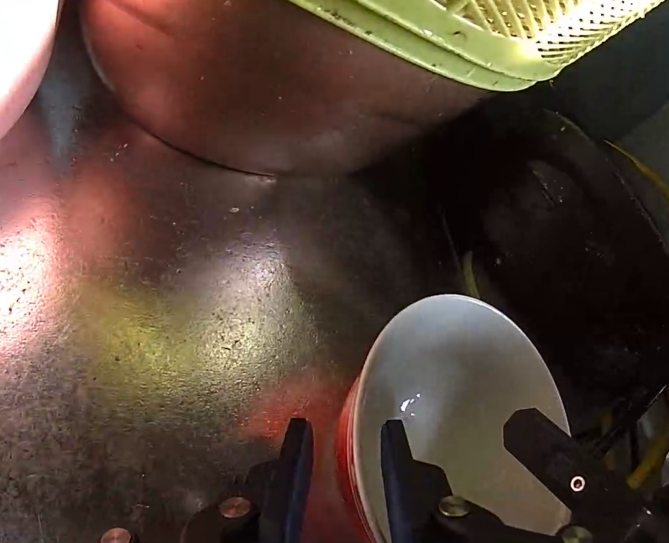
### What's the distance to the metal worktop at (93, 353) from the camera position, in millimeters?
110

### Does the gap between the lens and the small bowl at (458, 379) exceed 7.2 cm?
yes

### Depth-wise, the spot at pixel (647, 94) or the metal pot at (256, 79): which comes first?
metal pot at (256, 79)

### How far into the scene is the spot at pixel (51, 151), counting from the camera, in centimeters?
13.2

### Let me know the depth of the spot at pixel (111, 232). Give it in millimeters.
132

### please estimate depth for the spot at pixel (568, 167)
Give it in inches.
5.6

